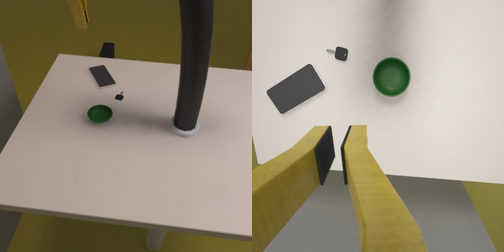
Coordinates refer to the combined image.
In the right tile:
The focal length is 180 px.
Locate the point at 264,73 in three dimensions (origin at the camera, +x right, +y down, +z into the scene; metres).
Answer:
(-0.269, -0.126, 0.440)

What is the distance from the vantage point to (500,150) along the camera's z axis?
405 mm

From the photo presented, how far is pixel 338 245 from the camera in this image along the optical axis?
56.3 centimetres

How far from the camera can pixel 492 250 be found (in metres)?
0.536

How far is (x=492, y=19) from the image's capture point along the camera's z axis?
1.099ft

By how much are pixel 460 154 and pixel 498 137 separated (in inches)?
3.66

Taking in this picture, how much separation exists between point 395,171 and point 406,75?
24.5 cm

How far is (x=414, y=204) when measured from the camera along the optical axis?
725mm

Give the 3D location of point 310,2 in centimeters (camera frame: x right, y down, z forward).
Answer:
(-13.9, -25.6, 37.9)

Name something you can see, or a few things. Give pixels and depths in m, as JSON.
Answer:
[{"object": "key", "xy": [339, 53], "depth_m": 0.396}, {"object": "phone", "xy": [296, 89], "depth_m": 0.430}, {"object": "bowl", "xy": [391, 76], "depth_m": 0.392}]

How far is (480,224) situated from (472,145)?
0.405 metres

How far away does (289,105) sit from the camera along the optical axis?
44.6 centimetres

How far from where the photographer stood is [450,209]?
698 millimetres

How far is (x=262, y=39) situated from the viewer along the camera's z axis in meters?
0.417
